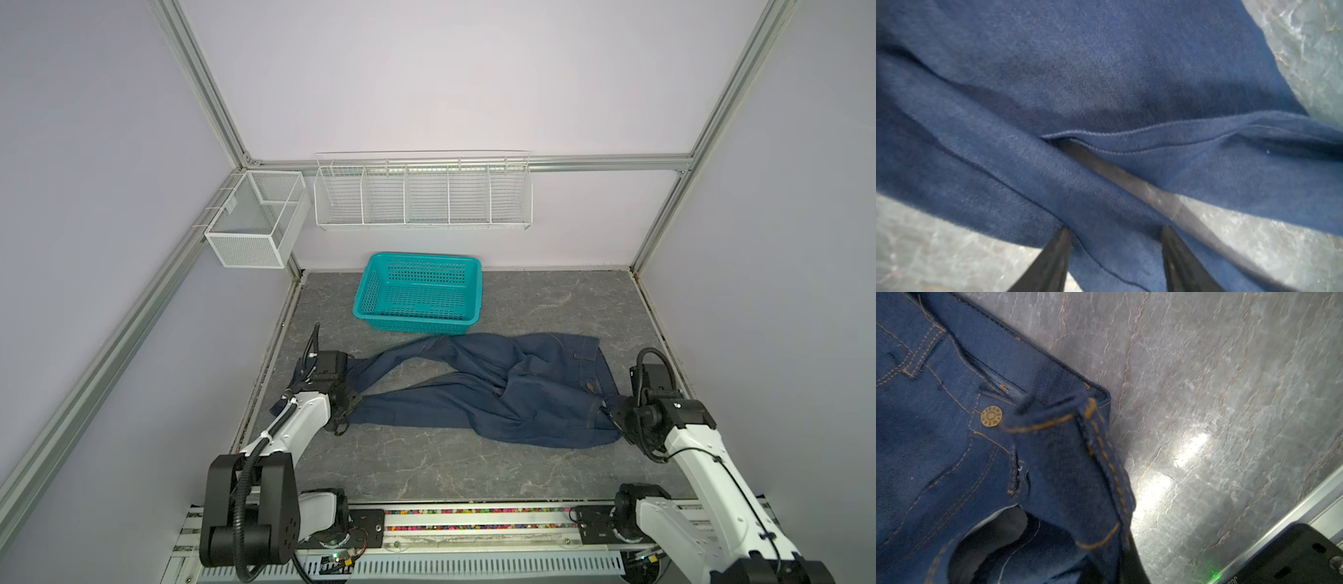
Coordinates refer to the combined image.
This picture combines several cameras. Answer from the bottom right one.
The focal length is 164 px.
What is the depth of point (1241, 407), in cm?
13.4
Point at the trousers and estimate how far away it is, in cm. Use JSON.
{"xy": [952, 448], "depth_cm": 16.6}
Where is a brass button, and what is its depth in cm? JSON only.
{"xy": [991, 416], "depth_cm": 15.9}
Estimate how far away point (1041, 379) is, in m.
0.151
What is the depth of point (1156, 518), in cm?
16.0
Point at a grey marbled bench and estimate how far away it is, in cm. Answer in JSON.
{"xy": [1230, 393], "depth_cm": 13.3}
